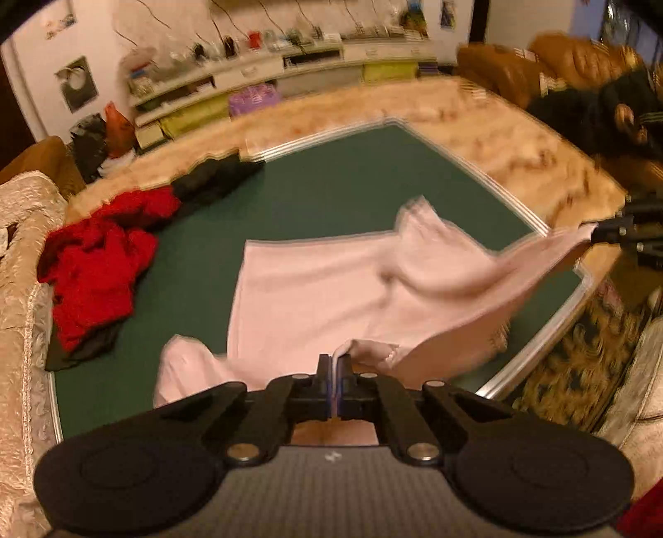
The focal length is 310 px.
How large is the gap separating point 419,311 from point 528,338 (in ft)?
0.545

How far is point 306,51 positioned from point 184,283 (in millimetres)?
2063

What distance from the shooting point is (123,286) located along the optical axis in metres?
0.384

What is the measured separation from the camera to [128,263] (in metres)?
0.397

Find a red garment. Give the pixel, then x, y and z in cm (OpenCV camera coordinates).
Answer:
[99, 262], at (-38.0, -3.6, 38.8)

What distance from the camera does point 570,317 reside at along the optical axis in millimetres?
373

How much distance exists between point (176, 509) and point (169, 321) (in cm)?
40.4

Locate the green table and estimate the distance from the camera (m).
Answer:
(331, 193), 0.521 m

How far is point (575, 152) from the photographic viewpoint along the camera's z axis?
69.6 cm

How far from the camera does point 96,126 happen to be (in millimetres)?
1408

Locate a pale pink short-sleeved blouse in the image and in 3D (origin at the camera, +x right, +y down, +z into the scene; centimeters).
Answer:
[314,289], at (-2.7, 0.7, 40.9)

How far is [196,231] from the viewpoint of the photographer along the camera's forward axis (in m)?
0.482

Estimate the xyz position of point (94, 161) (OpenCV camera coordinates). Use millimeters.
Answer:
(-1651, -849, 1502)

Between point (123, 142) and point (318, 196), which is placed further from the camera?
point (123, 142)

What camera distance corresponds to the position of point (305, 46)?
5.488 feet

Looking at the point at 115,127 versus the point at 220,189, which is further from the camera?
the point at 115,127

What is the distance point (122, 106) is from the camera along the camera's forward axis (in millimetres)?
1471

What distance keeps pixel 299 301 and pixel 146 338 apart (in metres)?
0.229

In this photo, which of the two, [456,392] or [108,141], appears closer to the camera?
[456,392]

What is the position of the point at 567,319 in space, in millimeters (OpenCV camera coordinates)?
(356, 53, 370)
